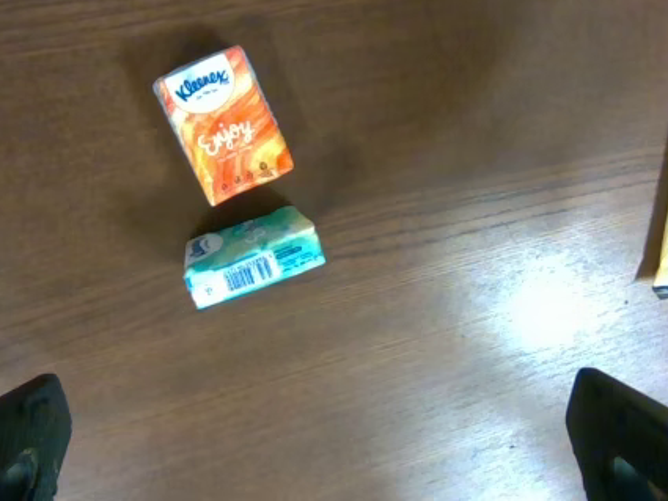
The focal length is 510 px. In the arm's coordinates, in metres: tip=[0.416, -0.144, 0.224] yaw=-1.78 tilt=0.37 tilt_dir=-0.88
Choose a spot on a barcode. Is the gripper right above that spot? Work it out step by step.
Barcode: at (249, 274)
Going straight down, the gripper lands at: (231, 211)
Offset right in the image ≈ 0.006 m
Offset up in the image ≈ -0.026 m
Image right, in the arm's axes = (cos(yaw), sin(yaw)) = (cos(-1.78), sin(-1.78)) = (-0.208, -0.978)
Image up, in the arm's axes = (-sin(yaw), cos(yaw)) = (0.978, -0.208)
Move = offset right × image right + offset up × image up = 0.006 × (-0.208, -0.978) + (-0.026) × (0.978, -0.208) = (-0.027, 0.000) m
New position = tip + move = (0.416, -0.144) + (-0.027, 0.000) = (0.389, -0.144) m
Length of the move = √((-0.027)² + 0.000²) = 0.027 m
Lined up (within 0.02 m)? 0.027 ≥ 0.02, so no
